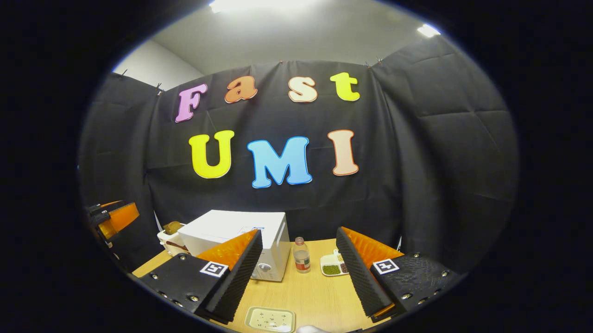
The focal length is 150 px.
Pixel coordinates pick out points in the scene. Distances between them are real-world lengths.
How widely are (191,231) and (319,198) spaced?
660 mm

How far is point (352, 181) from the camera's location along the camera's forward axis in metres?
0.789

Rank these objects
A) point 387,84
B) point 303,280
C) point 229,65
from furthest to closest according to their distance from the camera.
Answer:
point 229,65, point 387,84, point 303,280

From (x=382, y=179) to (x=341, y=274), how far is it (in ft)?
2.012

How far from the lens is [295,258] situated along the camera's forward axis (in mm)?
445

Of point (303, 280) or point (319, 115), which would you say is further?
point (319, 115)

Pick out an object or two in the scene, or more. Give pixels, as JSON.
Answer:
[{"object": "tabletop", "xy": [310, 296]}]

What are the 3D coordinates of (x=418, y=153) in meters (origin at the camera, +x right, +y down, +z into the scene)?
(0.597, -0.092, 0.545)

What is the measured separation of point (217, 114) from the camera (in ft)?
2.531

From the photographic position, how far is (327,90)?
0.787 meters

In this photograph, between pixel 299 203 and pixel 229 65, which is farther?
pixel 229 65

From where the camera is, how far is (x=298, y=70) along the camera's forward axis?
2.573ft

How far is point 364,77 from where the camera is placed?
77.9 cm

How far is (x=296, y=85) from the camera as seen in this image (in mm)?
783

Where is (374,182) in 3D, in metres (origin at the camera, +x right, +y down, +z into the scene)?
(0.451, 0.084, 0.781)

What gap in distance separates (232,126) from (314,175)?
58.0 cm

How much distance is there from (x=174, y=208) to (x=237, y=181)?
21.92 inches

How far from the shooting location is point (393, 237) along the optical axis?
0.748 metres
